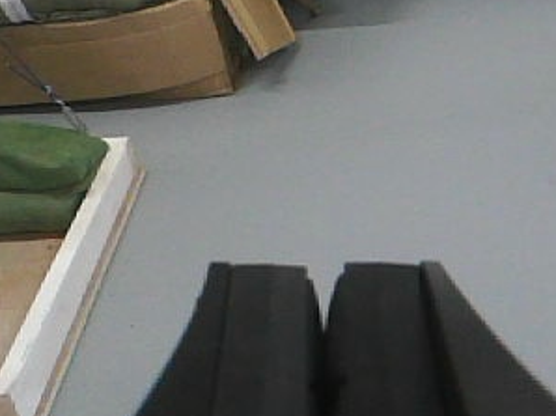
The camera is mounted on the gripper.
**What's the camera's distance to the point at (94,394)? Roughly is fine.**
1.4 m

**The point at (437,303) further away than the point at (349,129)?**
no

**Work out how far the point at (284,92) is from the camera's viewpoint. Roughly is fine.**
2.1 m

